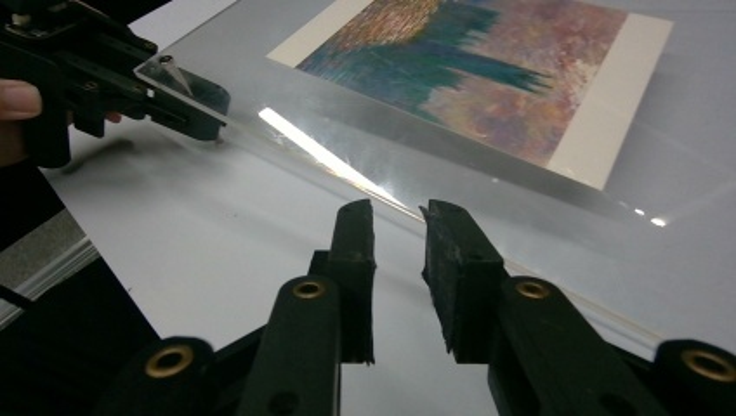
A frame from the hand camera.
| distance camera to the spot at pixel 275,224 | 20.8 cm |
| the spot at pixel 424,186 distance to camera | 20.2 cm |
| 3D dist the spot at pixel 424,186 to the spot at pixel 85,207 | 23.1 cm |
